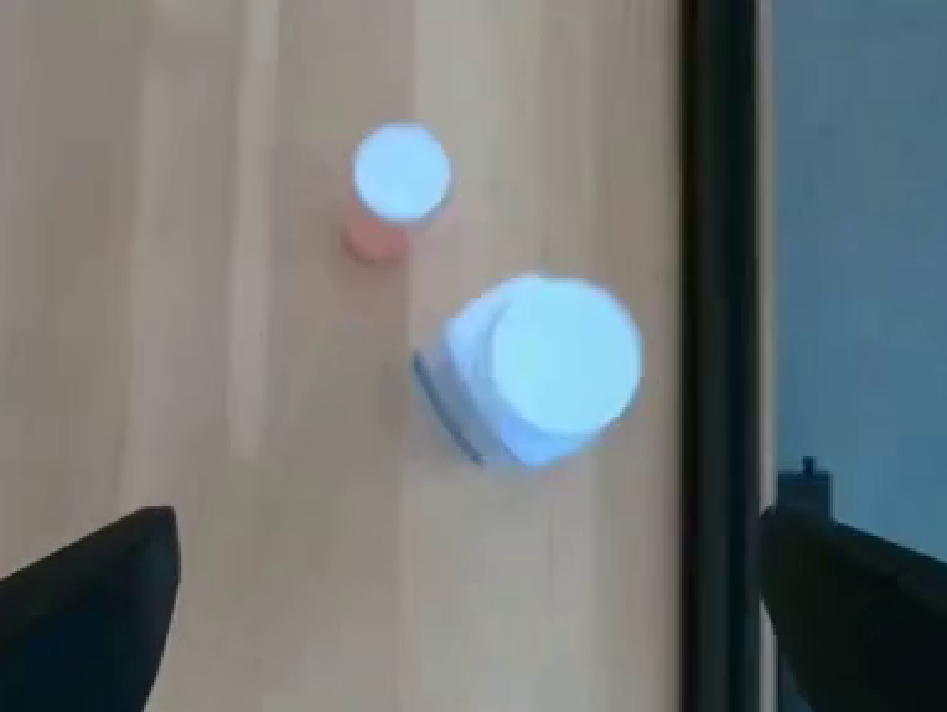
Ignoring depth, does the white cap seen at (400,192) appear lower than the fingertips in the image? no
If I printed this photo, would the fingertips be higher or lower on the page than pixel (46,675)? higher
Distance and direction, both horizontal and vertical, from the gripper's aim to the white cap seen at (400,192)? left: 0.6 cm and up: 3.8 cm
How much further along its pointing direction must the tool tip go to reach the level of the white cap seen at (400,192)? 13.0 cm
